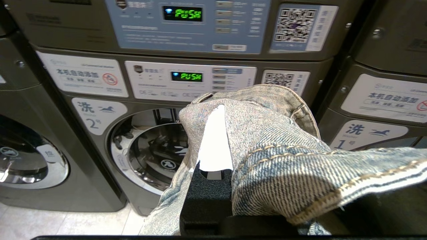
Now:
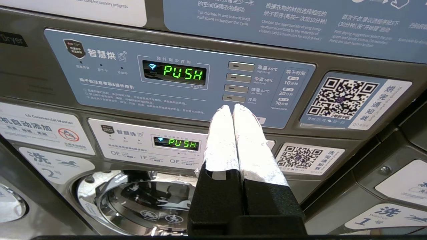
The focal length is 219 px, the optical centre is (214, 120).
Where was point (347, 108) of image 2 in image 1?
[301, 33]
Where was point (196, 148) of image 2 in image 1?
[201, 80]
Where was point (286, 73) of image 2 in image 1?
[252, 6]
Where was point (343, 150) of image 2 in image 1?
[308, 73]
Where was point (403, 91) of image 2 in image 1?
[334, 14]
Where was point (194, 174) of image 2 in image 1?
hidden
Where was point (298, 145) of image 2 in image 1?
[274, 71]
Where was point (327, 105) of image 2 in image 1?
[286, 31]
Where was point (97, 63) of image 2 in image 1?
[134, 12]
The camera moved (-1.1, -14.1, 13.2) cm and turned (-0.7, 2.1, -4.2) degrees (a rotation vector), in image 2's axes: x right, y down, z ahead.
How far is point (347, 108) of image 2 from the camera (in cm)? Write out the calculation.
In image 1: (301, 33)
Lens distortion: small
With the camera's turn undone = (301, 33) rotated by (0.7, -2.1, 4.2) degrees = (298, 37)
Shift in y = 37 - 108 = -71 px
Pixels from centre = 37 - 120 = -83 px
Depth = (focal length * move down - pixels from centre * move ahead) / shift = (219 * (-14.1) - (-83) * 13.2) / (-71) = (-3087.9 - (-1095.6)) / (-71) = -1992.3 / (-71) = 28.1 cm
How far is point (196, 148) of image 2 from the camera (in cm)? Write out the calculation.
In image 1: (201, 80)
Lens distortion: small
With the camera's turn undone = (201, 80) rotated by (0.7, -2.1, 4.2) degrees = (196, 76)
Shift in y = 76 - 148 = -72 px
Pixels from centre = 76 - 120 = -44 px
Depth = (focal length * move down - pixels from centre * move ahead) / shift = (219 * (-14.1) - (-44) * 13.2) / (-72) = (-3087.9 - (-580.8)) / (-72) = -2507.1 / (-72) = 34.8 cm
